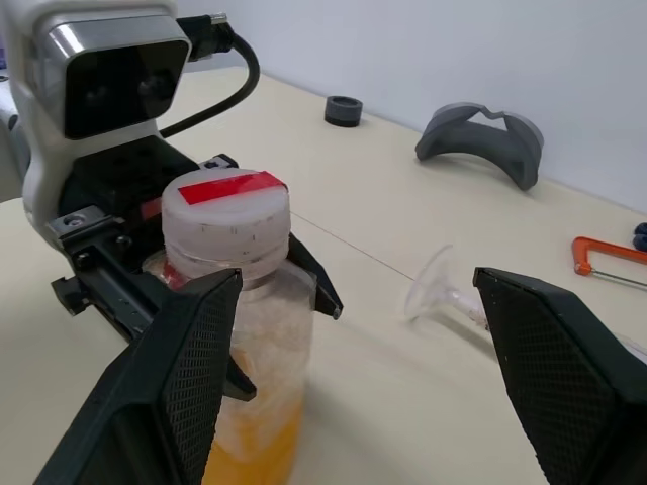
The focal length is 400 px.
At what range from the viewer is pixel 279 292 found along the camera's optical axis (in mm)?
134

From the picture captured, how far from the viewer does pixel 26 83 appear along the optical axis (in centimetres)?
12.6

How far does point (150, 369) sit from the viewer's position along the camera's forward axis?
6.0 centimetres

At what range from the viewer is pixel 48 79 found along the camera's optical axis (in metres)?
0.118

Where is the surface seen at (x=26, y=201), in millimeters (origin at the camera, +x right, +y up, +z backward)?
(-112, 15, -153)

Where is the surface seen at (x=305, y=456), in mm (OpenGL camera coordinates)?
(-6, -120, -222)

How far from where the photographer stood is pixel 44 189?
0.150 metres

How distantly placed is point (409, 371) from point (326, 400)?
0.229 ft

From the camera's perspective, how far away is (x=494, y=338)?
0.095 m

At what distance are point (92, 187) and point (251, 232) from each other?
0.233ft

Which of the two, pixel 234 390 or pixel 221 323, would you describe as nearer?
pixel 221 323

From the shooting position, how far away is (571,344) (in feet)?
0.213

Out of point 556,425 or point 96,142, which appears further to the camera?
point 96,142

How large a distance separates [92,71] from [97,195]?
45 mm

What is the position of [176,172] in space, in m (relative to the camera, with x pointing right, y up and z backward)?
(-0.056, 0.027, -0.158)

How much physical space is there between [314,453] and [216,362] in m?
0.173

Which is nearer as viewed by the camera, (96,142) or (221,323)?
(221,323)

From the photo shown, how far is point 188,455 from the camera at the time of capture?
65 mm

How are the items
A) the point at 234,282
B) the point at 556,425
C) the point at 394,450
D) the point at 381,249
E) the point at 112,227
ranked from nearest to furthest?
the point at 556,425 → the point at 234,282 → the point at 112,227 → the point at 394,450 → the point at 381,249

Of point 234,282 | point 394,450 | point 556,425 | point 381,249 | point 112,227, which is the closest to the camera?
point 556,425

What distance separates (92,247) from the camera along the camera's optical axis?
0.440ft

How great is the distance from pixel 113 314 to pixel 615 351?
0.131 m

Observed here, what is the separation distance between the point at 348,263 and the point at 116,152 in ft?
0.852
